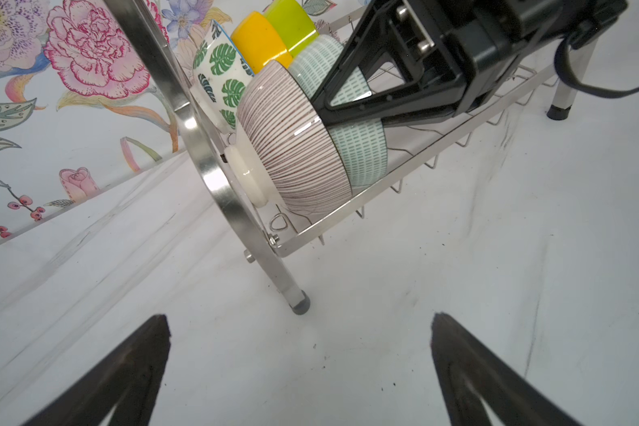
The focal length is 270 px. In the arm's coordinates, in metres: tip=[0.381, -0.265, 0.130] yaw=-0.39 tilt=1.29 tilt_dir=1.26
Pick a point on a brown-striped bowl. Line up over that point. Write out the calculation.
Brown-striped bowl: pixel (286, 131)
Spot straight below the gripper: (349, 403)
Error right in the image ≈ -0.001 m
Error up in the image ≈ 0.096 m
Image right, in the arm's axes = (cos(yaw), sin(yaw)) = (cos(-0.39), sin(-0.39)) = (0.925, -0.380)
Image up, in the arm's axes = (-sin(yaw), cos(yaw)) = (0.380, 0.925)
Move = error right × image right + error up × image up = -0.001 × (0.925, -0.380) + 0.096 × (0.380, 0.925) = (0.036, 0.089) m
New position = tip + move = (0.381, -0.265) + (0.036, 0.089) = (0.417, -0.176) m
Distance to move = √(0.036² + 0.089²) = 0.096 m
Lined up before the move (within 0.02 m)? 0.096 ≥ 0.02, so no
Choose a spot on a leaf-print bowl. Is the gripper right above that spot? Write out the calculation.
Leaf-print bowl: pixel (222, 69)
Spot straight below the gripper: (349, 403)
Error right in the image ≈ -0.061 m
Error up in the image ≈ 0.199 m
Image right, in the arm's axes = (cos(yaw), sin(yaw)) = (cos(-0.39), sin(-0.39)) = (0.925, -0.380)
Image up, in the arm's axes = (-sin(yaw), cos(yaw)) = (0.380, 0.925)
Move = error right × image right + error up × image up = -0.061 × (0.925, -0.380) + 0.199 × (0.380, 0.925) = (0.019, 0.207) m
New position = tip + move = (0.381, -0.265) + (0.019, 0.207) = (0.400, -0.058) m
Distance to move = √(0.019² + 0.207²) = 0.208 m
Lined up (within 0.02 m)? 0.208 ≥ 0.02, so no
